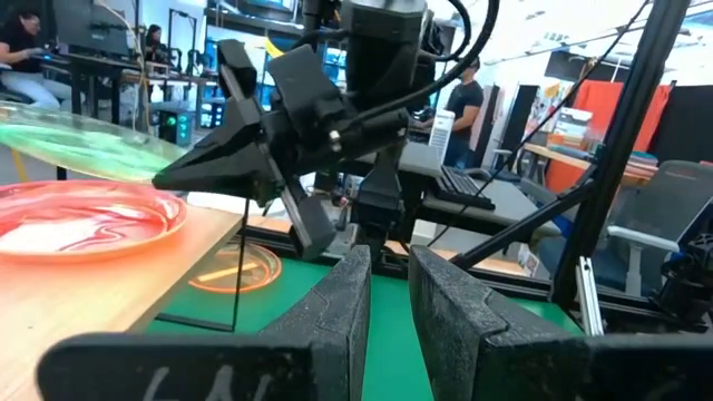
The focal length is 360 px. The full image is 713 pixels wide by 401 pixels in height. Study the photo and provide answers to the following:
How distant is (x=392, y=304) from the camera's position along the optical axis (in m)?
0.546

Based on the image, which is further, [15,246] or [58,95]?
[58,95]

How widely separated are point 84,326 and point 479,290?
0.713ft

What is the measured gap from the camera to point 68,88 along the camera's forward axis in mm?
3258

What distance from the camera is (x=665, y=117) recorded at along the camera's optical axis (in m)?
2.679

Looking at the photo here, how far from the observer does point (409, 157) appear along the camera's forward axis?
0.996 m

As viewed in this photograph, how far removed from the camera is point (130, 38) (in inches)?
131.22

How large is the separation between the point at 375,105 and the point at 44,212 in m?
0.282

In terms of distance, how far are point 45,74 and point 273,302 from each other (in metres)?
4.004

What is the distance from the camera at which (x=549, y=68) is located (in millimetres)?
4625

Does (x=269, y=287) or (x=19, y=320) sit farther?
(x=269, y=287)

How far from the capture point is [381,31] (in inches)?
10.14

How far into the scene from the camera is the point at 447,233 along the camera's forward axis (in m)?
0.934

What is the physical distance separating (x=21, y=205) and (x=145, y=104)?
3.700 metres

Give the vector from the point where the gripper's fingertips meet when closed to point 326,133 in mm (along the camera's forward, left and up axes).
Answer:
(150, 34, 70)

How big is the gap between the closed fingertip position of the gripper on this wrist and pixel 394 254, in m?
0.563

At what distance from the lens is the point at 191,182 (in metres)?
0.266

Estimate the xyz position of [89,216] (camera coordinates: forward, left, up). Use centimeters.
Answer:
(30.1, 22.8, -1.1)

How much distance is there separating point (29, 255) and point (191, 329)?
22.3 cm

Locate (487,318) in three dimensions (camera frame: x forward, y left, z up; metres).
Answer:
(0.063, -0.022, -0.020)

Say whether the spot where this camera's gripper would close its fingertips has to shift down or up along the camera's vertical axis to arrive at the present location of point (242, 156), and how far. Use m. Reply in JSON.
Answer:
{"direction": "up", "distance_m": 0.055}

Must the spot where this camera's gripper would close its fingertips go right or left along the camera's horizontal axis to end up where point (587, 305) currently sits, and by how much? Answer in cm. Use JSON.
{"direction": "right", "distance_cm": 37.0}

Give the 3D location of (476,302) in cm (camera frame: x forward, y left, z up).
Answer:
(6.8, -2.2, -1.9)

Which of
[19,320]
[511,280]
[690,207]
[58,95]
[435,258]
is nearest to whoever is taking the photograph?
[435,258]

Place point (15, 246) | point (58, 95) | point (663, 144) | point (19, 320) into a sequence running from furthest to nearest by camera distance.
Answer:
point (58, 95) > point (663, 144) > point (15, 246) > point (19, 320)

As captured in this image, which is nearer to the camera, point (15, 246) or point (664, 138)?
point (15, 246)

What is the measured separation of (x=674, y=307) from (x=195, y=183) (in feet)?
2.833
